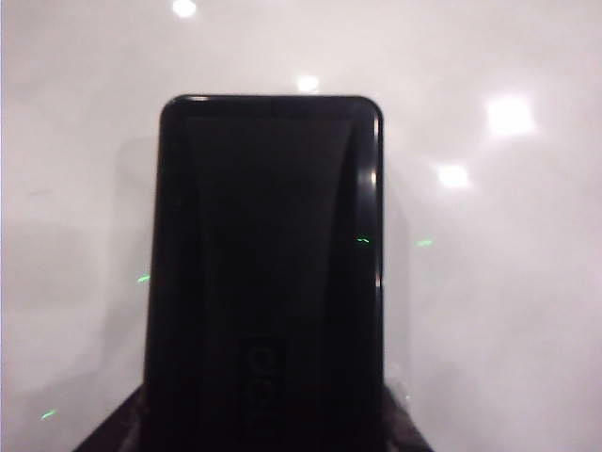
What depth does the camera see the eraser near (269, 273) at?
95 millimeters.

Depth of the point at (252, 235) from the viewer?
97 millimeters.

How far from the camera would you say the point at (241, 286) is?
95 millimeters.

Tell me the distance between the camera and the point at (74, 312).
126 millimeters.

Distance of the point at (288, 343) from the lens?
93 millimeters.

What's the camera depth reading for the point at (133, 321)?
124 millimeters.

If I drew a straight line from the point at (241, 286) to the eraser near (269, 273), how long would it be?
7 millimeters.

